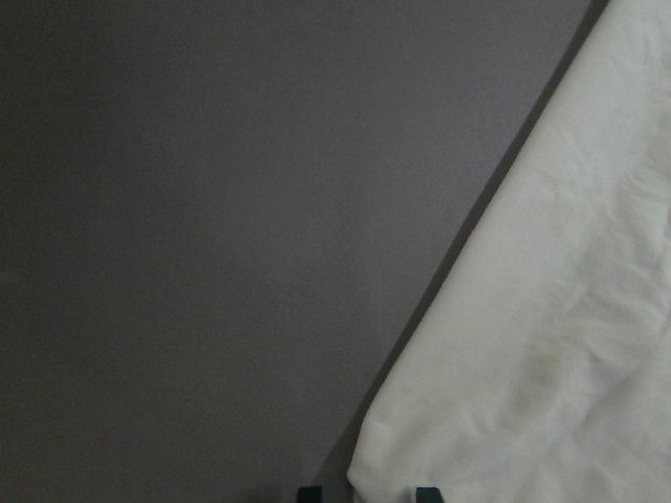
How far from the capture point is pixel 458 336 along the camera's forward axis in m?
0.181

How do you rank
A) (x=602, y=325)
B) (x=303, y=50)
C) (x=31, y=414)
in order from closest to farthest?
(x=31, y=414)
(x=303, y=50)
(x=602, y=325)

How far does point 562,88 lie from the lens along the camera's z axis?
0.666 ft

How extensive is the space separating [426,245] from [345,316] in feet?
0.133

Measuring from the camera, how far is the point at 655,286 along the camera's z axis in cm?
20.7

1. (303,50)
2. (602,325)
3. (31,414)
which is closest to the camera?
(31,414)

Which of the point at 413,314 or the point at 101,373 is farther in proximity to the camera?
the point at 413,314

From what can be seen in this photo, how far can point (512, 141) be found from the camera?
195 mm

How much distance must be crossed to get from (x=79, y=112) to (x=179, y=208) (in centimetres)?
4.0

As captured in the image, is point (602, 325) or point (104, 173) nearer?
point (104, 173)

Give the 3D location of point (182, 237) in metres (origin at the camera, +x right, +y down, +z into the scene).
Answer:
(-0.048, -0.005, 0.153)

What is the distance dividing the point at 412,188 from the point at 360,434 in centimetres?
8.9

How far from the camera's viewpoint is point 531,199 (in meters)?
0.194

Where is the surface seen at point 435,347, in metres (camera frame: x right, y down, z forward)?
(0.036, 0.034, 0.177)

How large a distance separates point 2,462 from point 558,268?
200 mm

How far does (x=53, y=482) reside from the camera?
13.9cm

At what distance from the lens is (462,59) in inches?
7.45

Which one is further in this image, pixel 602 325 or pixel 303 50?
pixel 602 325

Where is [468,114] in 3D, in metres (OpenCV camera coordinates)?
(0.051, -0.054, 0.189)

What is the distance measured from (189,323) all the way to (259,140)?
64 mm

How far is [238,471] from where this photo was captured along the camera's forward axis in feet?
0.511

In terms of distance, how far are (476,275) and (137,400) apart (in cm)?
12.4

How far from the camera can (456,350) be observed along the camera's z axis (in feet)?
0.591
